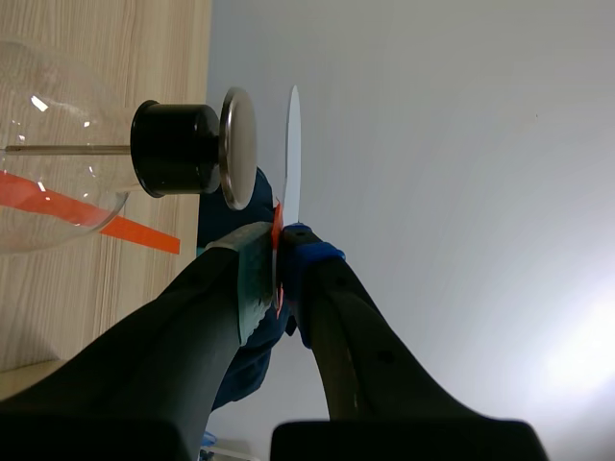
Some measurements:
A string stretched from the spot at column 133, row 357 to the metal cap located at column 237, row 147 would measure 101 mm.
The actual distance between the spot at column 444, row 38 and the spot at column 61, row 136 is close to 874 mm.
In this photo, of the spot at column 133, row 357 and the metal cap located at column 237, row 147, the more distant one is the metal cap located at column 237, row 147.
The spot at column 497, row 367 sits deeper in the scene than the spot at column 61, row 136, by 1165 mm.
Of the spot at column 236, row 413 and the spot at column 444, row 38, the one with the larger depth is the spot at column 236, row 413.
